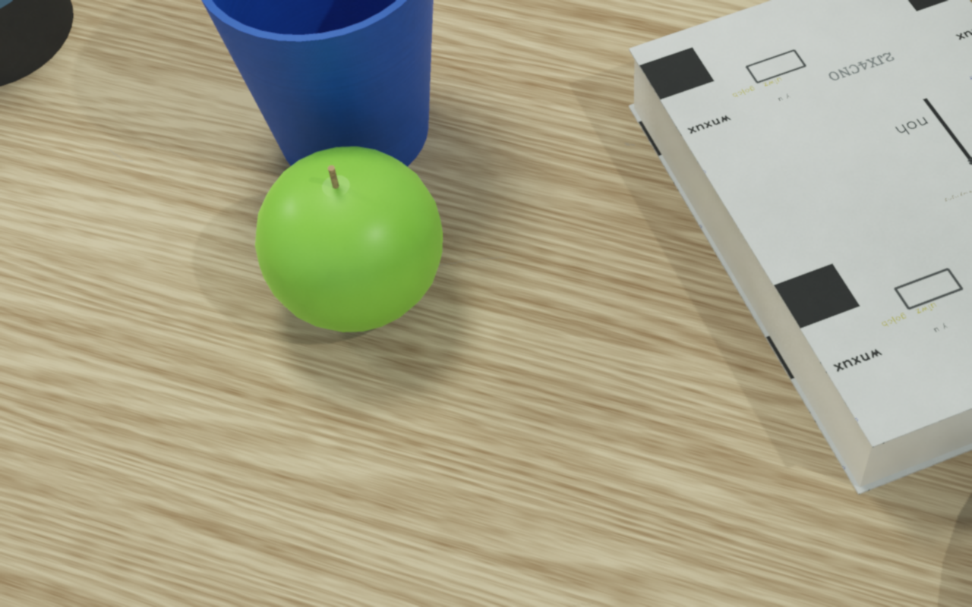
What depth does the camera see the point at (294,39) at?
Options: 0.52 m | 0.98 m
0.52 m
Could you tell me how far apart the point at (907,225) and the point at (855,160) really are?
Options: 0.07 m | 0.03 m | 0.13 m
0.03 m
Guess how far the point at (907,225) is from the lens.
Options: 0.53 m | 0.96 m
0.53 m
